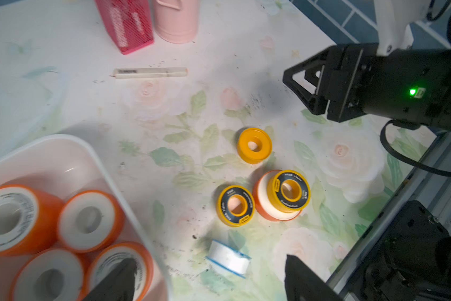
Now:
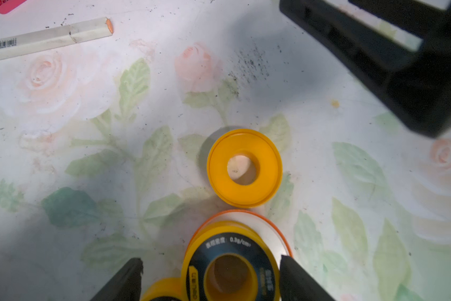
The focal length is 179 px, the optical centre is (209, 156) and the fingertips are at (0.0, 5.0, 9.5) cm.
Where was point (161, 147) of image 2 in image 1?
[213, 133]
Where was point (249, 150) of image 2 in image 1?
[258, 137]
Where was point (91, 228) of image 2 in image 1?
[177, 167]
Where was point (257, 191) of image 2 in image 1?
[261, 154]
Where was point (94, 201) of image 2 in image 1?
[178, 155]
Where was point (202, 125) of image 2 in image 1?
[233, 125]
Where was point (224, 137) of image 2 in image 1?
[246, 130]
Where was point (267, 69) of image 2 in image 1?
[264, 104]
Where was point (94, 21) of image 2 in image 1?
[180, 68]
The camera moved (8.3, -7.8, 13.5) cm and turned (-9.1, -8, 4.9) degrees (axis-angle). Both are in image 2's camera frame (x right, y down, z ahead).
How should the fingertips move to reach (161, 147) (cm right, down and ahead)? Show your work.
Same point in image 1: (213, 133)
Lens distortion: small
Corrected for the turn = (213, 133) rotated by (9.1, 8, -4.9) degrees = (236, 101)
Shift in x = 236 − 161 = 75 px
Pixels from centre = 236 − 209 = 27 px
Depth = (focal length × move right − pixels from centre × move ahead) ÷ shift = (179 × 8.3 − 27 × 13.5) ÷ 75 = (1485.7 − 364.5) ÷ 75 = 1121.2 ÷ 75 = 14.9 cm
Right of the camera = (x − centre x) × depth ÷ focal length = (161 − 209) × 14.9 ÷ 179 = -4.0 cm
Down from the camera = (y − centre y) × depth ÷ focal length = (147 − 156) × 14.9 ÷ 179 = -0.7 cm
From the fingertips = (right, down, depth) − fingertips = (-4.0, -0.7, 14.9) − (0.0, 5.0, 9.5) = (-4.0, -5.7, 5.4) cm
Between the fingers? no
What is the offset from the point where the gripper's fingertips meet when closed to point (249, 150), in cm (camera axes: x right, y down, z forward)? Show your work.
Same point in image 1: (258, 137)
Lens distortion: small
Corrected for the turn = (258, 137) rotated by (9.1, 8, -4.9) degrees = (285, 100)
Shift in y = 100 − 150 = -50 px
Pixels from centre = 100 − 156 = -56 px
Depth = (focal length × move down − pixels from centre × move ahead) ÷ shift = (179 × (-7.8) − (-56) × 13.5) ÷ (-50) = (-1396.2 − (-756)) ÷ (-50) = -640.2 ÷ (-50) = 12.8 cm
Right of the camera = (x − centre x) × depth ÷ focal length = (249 − 209) × 12.8 ÷ 179 = 2.9 cm
Down from the camera = (y − centre y) × depth ÷ focal length = (150 − 156) × 12.8 ÷ 179 = -0.4 cm
From the fingertips = (right, down, depth) − fingertips = (2.9, -0.4, 12.8) − (0.0, 5.0, 9.5) = (2.9, -5.4, 3.3) cm
Between the fingers? no
